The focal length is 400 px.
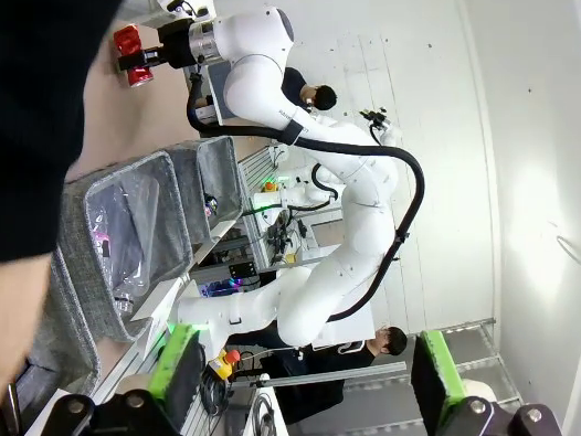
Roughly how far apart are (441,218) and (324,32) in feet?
6.840

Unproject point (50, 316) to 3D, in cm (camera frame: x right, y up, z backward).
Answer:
(-28.0, -11.2, -39.8)

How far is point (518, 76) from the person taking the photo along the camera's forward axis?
2.458m

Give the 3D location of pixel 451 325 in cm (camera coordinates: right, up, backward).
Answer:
(176.2, -115.1, -402.9)

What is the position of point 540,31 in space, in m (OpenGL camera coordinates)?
(1.565, 1.187, -1.974)

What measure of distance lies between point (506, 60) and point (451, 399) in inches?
126.99

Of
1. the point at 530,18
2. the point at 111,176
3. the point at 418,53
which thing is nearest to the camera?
the point at 111,176

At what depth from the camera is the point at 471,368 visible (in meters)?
3.662

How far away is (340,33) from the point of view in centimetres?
342.2

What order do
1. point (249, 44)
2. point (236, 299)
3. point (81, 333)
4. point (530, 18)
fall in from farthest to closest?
1. point (530, 18)
2. point (236, 299)
3. point (249, 44)
4. point (81, 333)

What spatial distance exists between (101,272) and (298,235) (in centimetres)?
254.1

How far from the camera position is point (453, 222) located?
3.714m

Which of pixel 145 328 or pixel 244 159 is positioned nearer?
pixel 145 328

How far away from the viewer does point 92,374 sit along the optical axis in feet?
1.334

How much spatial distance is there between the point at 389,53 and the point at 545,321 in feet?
8.696

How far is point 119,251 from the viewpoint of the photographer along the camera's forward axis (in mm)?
641

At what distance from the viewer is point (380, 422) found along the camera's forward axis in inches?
119.08

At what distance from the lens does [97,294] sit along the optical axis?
458 millimetres

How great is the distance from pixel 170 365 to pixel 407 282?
409.7 centimetres

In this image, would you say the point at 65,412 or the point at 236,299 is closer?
the point at 65,412

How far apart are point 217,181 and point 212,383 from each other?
63.1 cm

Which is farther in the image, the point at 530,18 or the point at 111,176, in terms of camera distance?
the point at 530,18

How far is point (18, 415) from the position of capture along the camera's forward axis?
1.014 feet
